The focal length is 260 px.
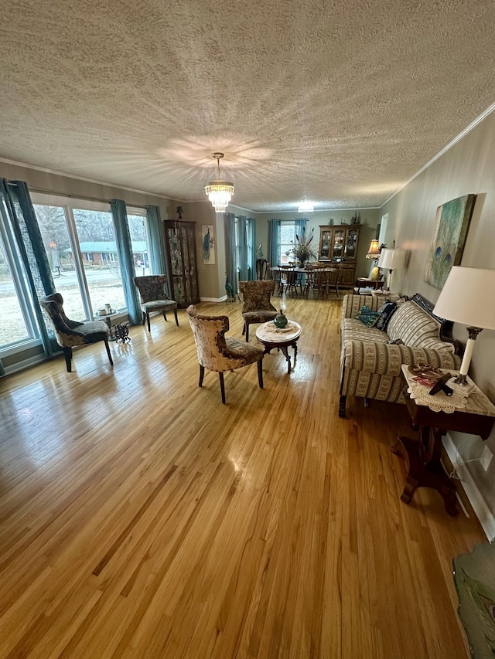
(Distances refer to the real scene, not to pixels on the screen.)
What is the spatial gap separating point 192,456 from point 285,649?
1157mm

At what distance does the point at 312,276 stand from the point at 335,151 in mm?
5459

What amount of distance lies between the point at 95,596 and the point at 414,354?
2420 mm

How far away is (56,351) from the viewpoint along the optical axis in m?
3.79

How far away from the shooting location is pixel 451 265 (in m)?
2.29

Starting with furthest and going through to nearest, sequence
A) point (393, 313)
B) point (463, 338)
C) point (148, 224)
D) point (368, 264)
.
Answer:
point (368, 264) → point (148, 224) → point (393, 313) → point (463, 338)

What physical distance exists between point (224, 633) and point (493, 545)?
3.67 feet

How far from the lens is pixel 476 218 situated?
6.55 feet

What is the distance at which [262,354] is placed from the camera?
111 inches

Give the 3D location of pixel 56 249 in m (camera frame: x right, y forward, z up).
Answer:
(-2.87, 3.87, 1.20)

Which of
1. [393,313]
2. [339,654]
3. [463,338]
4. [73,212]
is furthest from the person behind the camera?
[73,212]

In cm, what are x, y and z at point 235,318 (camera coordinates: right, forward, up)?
(-26, 554, 23)

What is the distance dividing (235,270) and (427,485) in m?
6.86

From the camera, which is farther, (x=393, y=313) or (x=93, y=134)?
(x=393, y=313)

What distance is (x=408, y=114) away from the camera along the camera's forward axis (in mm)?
2025

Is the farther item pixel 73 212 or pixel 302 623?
pixel 73 212

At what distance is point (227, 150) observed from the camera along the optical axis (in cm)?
274

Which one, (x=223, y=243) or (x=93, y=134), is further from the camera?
(x=223, y=243)

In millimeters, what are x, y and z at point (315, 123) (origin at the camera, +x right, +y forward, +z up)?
(573, 2156, 1724)

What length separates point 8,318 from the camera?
340 cm

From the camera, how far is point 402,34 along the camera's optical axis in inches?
48.0

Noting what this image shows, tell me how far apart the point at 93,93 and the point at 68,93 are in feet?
0.56

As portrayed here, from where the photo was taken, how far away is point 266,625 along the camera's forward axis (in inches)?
43.9
